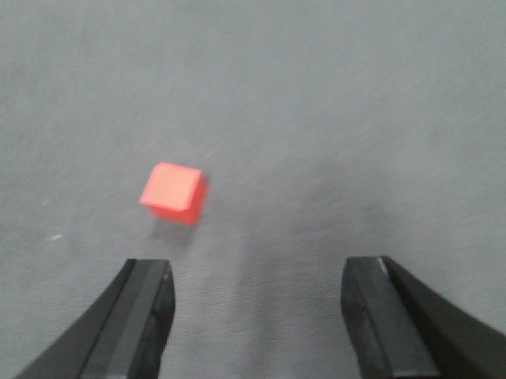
side shift to align with the block at pixel (174, 193): 59 mm left
forward TCP travel left to the block at pixel (174, 193): 179 mm
